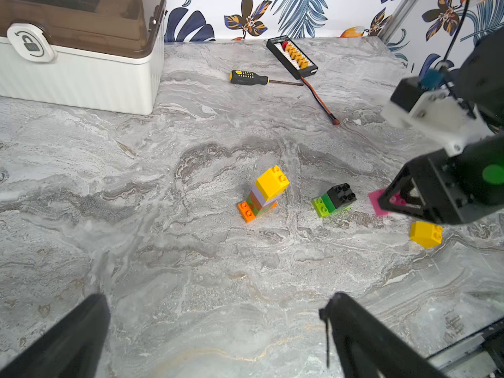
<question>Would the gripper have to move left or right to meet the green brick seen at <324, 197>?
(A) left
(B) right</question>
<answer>(B) right</answer>
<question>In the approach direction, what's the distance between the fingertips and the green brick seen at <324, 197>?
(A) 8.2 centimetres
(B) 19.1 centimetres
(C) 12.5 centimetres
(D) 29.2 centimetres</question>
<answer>(D) 29.2 centimetres</answer>
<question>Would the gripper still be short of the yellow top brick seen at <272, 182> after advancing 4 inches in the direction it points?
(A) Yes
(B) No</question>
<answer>(A) Yes</answer>
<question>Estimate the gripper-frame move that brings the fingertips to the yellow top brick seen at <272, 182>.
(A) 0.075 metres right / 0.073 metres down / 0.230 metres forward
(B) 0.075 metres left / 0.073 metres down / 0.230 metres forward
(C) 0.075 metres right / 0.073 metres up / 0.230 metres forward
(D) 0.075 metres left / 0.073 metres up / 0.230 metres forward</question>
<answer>(A) 0.075 metres right / 0.073 metres down / 0.230 metres forward</answer>
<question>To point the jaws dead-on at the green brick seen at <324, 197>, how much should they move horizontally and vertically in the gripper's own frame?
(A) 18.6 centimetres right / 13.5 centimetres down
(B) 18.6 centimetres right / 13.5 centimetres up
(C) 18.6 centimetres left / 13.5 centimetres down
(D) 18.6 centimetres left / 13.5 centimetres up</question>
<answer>(A) 18.6 centimetres right / 13.5 centimetres down</answer>
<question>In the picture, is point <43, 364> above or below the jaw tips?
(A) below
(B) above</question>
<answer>(A) below</answer>
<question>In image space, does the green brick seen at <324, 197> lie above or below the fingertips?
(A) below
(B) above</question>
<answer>(B) above</answer>
